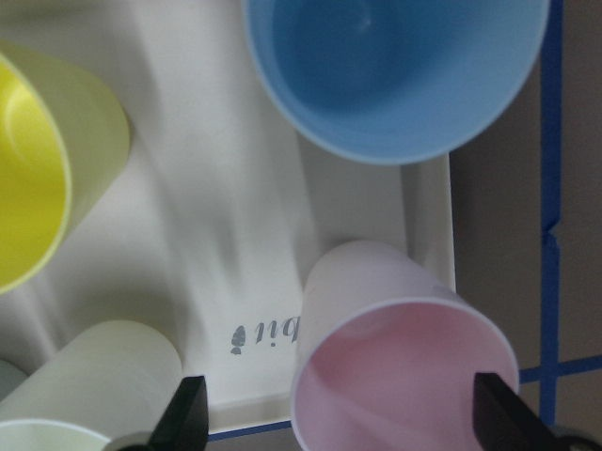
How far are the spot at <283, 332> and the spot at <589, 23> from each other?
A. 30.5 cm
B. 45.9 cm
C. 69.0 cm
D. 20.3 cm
D

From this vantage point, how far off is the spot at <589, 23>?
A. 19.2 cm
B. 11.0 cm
A

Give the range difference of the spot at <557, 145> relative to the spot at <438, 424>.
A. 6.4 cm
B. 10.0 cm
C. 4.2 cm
C

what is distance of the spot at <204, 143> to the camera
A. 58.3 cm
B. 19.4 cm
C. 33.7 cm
B

